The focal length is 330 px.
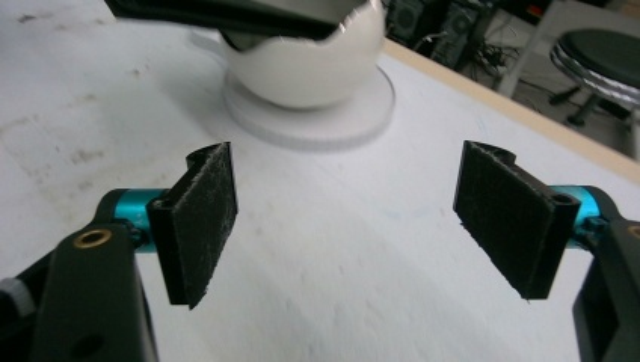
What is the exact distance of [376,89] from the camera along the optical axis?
328 millimetres

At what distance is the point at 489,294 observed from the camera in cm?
21.0

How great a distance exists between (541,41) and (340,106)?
1.649m

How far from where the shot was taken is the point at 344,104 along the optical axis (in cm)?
30.5

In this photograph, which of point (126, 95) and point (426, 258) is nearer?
point (426, 258)

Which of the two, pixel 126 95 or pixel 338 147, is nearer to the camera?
pixel 338 147

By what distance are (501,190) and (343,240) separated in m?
0.144

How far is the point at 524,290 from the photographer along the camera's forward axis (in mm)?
81

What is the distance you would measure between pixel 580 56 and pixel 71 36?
99.0 centimetres

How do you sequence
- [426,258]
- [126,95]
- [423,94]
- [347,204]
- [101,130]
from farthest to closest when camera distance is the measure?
1. [423,94]
2. [126,95]
3. [101,130]
4. [347,204]
5. [426,258]

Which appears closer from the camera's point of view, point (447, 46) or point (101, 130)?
point (101, 130)

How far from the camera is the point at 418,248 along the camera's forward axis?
22.7cm

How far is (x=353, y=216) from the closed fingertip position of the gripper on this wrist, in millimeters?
129

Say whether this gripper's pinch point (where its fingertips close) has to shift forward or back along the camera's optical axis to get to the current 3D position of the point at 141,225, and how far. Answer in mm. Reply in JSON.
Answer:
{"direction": "back", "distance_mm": 32}

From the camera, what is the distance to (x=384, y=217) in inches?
9.48

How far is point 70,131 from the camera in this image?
261 millimetres

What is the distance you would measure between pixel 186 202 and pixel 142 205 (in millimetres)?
14

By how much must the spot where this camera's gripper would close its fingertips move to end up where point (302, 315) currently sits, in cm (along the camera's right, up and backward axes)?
(-1.9, -7.1, -7.6)

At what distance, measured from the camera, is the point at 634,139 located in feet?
4.703

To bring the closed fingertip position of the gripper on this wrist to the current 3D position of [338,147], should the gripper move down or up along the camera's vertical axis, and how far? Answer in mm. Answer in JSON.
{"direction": "up", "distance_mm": 35}

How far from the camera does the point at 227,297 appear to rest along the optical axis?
19.0cm

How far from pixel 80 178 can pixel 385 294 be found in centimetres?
22.6

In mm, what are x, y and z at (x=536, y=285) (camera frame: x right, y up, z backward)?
(53, -26, -79)

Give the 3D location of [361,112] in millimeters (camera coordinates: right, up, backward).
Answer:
(38, 62, -301)

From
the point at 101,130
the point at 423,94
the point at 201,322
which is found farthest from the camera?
the point at 423,94

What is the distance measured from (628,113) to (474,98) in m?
1.810

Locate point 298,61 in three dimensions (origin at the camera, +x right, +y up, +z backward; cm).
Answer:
(-1.5, 8.3, -22.7)
